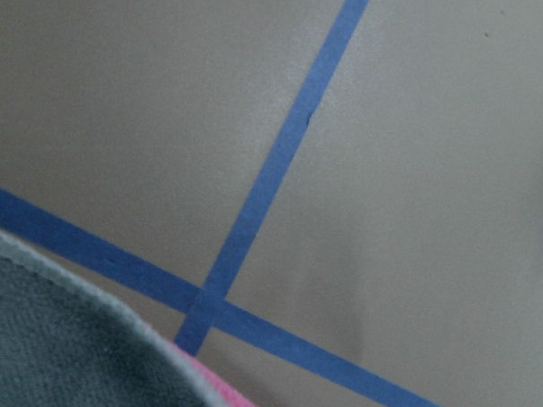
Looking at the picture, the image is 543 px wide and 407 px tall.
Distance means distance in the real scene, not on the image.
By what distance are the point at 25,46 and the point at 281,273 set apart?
115mm

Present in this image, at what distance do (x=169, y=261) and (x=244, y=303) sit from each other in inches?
1.28

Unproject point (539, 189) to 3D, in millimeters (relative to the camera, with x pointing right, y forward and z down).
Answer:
(152, 233, -8)

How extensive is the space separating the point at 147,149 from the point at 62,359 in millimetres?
71

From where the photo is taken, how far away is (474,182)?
21.0cm

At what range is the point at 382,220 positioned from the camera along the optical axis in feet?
0.60

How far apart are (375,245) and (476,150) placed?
3.18 inches

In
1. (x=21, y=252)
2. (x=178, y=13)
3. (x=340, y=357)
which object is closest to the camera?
(x=21, y=252)

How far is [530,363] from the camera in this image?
8.82 inches

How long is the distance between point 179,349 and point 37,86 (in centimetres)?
9.6

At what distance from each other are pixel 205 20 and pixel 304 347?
130 millimetres

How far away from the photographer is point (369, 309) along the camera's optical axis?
179 mm

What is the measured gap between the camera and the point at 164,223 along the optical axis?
0.14 metres

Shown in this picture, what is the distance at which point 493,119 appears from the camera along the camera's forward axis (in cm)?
21.8

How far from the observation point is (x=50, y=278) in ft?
0.41

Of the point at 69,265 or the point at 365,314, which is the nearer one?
the point at 69,265

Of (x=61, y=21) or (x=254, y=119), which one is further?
(x=254, y=119)

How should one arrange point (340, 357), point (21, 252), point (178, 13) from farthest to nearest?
point (340, 357) → point (178, 13) → point (21, 252)

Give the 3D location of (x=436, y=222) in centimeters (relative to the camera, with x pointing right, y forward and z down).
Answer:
(7.9, 19.8, 0.9)

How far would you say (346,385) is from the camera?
0.565 feet

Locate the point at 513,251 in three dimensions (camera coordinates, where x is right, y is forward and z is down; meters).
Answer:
(0.130, 0.221, 0.026)

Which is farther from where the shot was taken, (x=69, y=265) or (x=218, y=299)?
(x=218, y=299)

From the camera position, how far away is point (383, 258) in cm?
18.3
